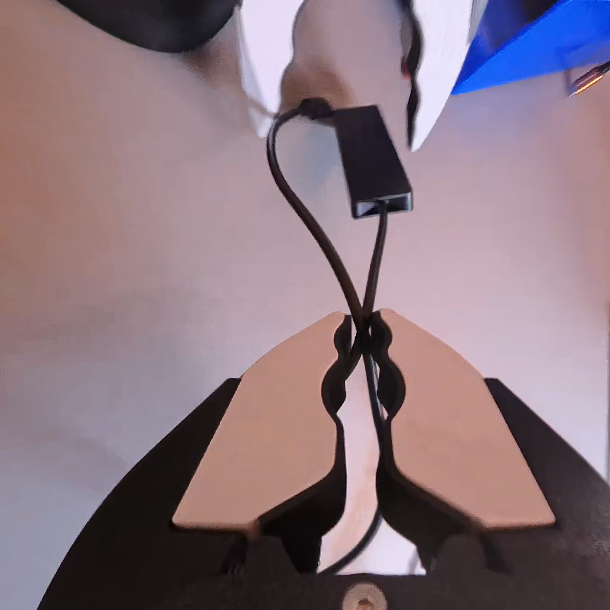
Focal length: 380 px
**Find out if the spot at (505, 300) is farther than 45 centimeters from the camera
Answer in JSON.**
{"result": false}

**Can you tell me which is farther away, the spot at (120, 500) or the spot at (320, 68)? Answer in JSON.**
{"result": "spot at (320, 68)"}

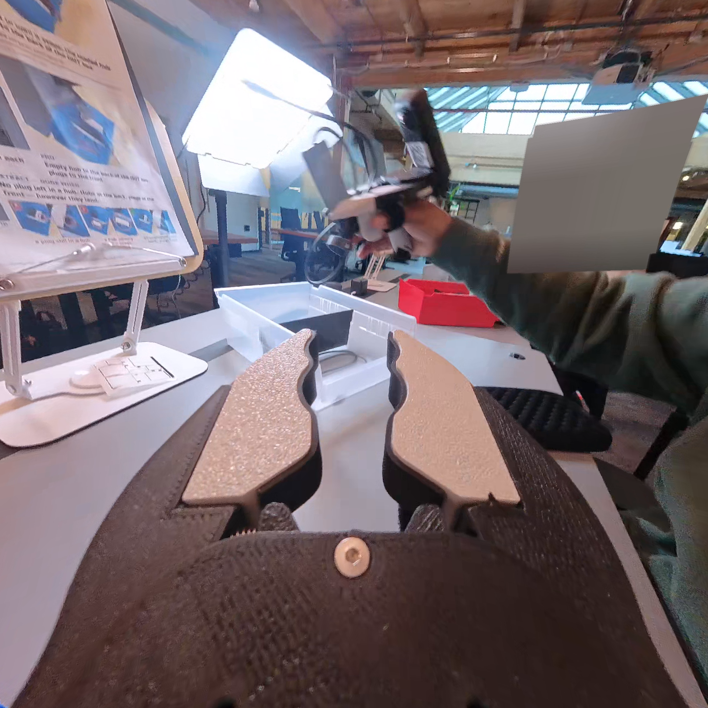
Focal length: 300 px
**Find out if the spot at (635, 615) is farther than 3.6 centimeters from the camera
Answer in JSON.**
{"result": true}

**Can you tell me which is farther away, the spot at (340, 2) or the spot at (552, 514)? Answer in JSON.**
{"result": "spot at (340, 2)"}

